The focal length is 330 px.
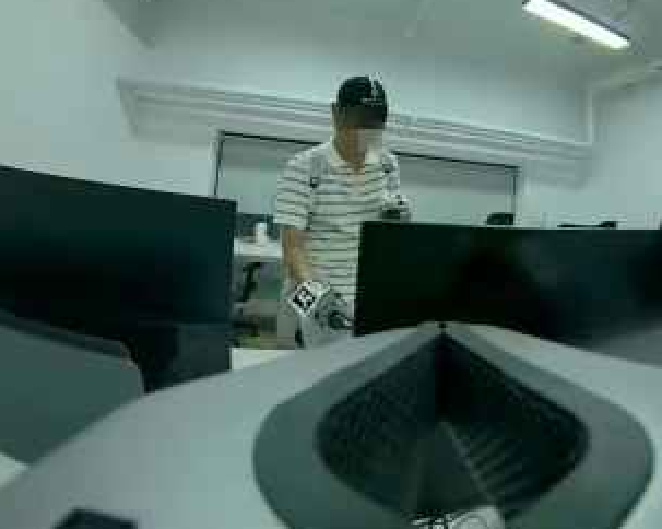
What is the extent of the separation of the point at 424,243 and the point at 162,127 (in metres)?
3.703

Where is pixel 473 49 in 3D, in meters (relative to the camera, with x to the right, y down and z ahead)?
(1.485, -2.353, 2.864)

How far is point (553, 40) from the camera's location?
97.72 inches

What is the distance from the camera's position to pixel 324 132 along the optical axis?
10.564 ft

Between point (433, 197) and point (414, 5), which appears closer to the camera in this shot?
point (414, 5)

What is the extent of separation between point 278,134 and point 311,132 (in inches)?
14.10

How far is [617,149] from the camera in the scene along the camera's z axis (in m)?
2.764

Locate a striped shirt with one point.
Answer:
(352, 202)

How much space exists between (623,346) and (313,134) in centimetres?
334.8

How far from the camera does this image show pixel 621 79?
2.251 m

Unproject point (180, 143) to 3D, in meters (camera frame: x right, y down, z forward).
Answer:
(-1.600, -1.143, 3.286)

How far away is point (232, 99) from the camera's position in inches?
111.53

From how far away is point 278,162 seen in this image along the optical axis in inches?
138.19

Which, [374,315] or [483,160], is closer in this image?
[374,315]

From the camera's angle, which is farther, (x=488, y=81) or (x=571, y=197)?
(x=571, y=197)

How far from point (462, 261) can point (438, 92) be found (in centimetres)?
334.5

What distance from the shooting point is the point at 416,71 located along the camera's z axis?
2942 mm

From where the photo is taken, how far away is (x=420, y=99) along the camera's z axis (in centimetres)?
301.3
